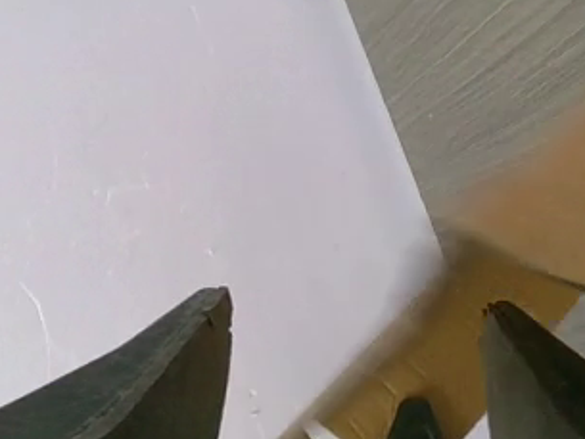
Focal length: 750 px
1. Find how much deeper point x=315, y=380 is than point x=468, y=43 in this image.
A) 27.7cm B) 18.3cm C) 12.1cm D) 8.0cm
C) 12.1cm
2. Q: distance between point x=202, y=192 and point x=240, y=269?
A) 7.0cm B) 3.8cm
A) 7.0cm
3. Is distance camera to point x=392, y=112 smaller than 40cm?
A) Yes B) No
B) No
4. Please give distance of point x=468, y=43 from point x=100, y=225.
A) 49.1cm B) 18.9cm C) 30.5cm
C) 30.5cm
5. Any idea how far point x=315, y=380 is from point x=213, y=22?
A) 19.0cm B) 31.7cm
B) 31.7cm
